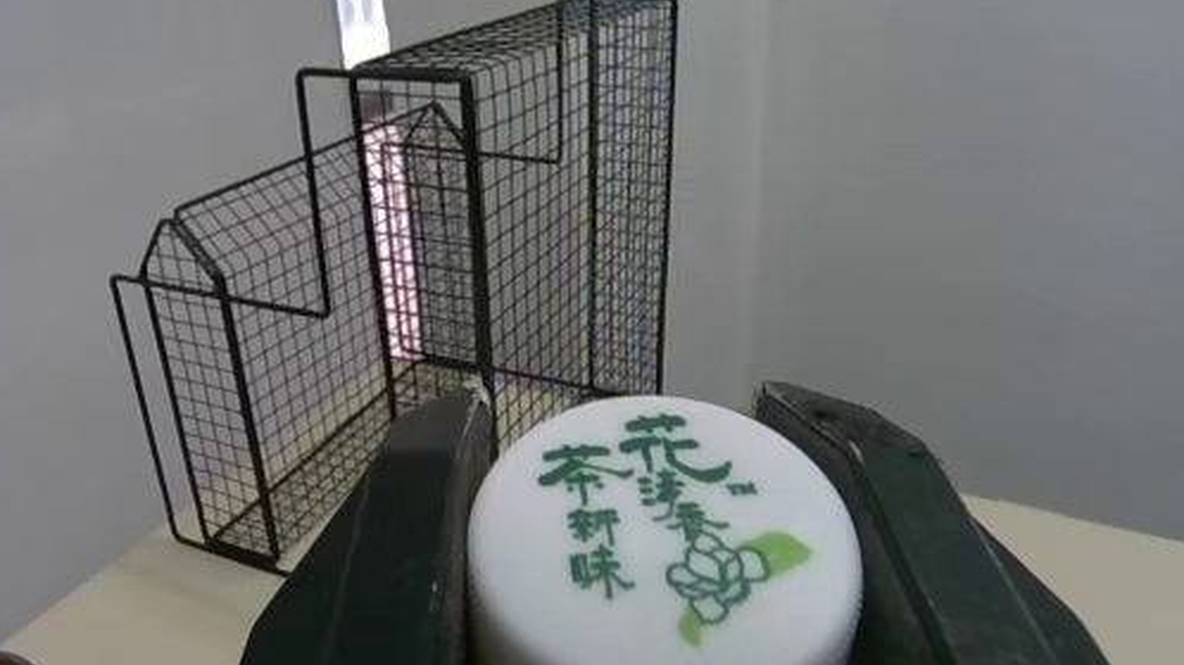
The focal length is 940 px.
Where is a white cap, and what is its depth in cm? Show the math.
Location: (666, 585)
Edge pixels: (474, 616), (857, 616)
Size in the image = 857 - 474 = 383 px
Actual size ≈ 2.7 cm
Distance from the camera = focal length · actual size / size in the image = 940 · 2.7 / 383 = 6.6 cm
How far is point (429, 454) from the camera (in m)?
0.079
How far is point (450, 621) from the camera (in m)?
0.064
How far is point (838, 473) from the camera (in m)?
0.077
